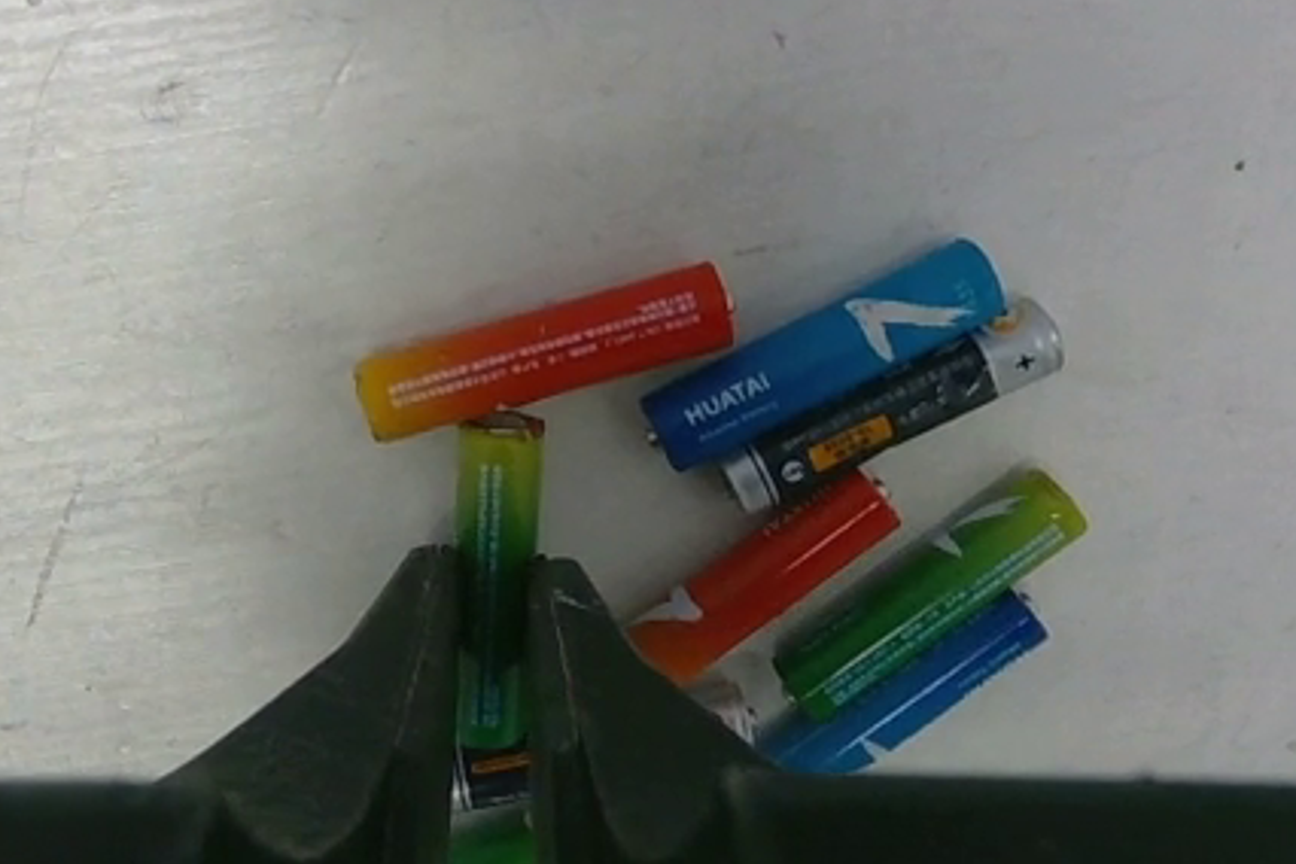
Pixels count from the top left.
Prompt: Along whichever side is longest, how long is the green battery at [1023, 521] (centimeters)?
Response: approx. 4.2 centimetres

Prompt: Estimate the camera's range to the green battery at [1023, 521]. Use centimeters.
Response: approx. 14.8 centimetres

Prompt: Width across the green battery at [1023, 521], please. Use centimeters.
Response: approx. 1.0 centimetres

